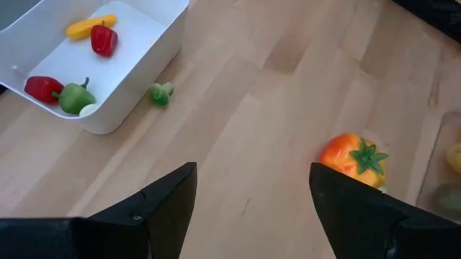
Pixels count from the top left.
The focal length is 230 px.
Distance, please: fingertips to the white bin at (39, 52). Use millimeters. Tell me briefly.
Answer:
The white bin at (39, 52) sits 317 millimeters from the gripper's fingertips.
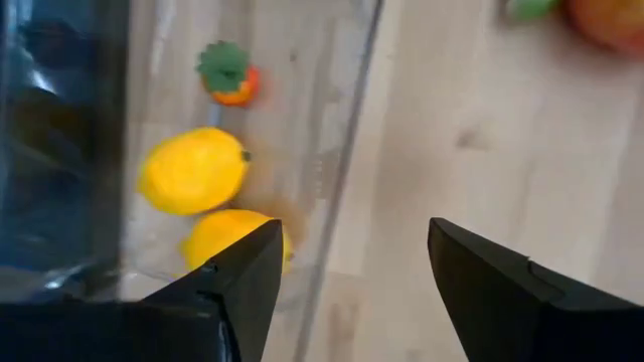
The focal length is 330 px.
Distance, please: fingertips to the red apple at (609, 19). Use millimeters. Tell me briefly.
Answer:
The red apple at (609, 19) sits 170 millimeters from the gripper's fingertips.
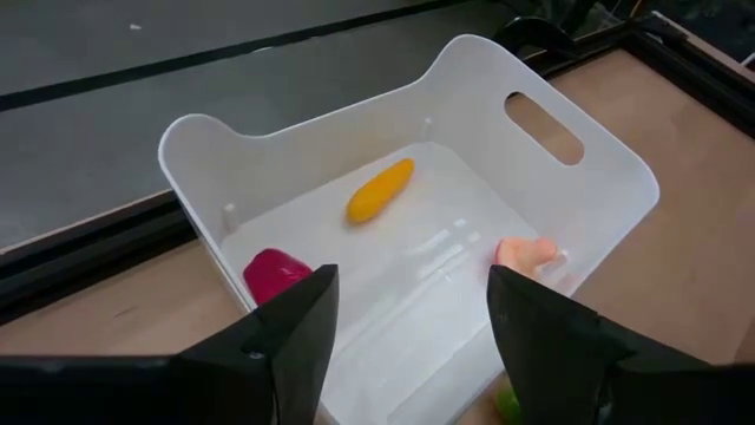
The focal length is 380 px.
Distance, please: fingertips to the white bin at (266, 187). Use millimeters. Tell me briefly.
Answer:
The white bin at (266, 187) sits 122 millimeters from the gripper's fingertips.
